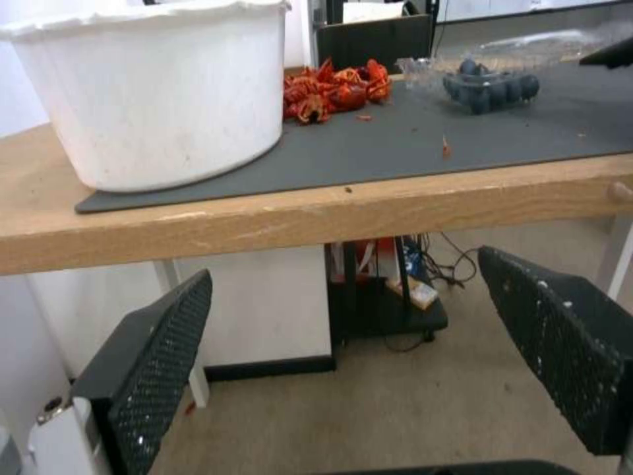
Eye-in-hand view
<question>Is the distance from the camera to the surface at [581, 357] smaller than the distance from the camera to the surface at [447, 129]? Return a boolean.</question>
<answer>true</answer>
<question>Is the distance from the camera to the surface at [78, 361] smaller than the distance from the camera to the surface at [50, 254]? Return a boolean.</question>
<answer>false</answer>
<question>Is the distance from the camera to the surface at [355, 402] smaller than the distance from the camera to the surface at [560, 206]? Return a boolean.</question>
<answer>false</answer>
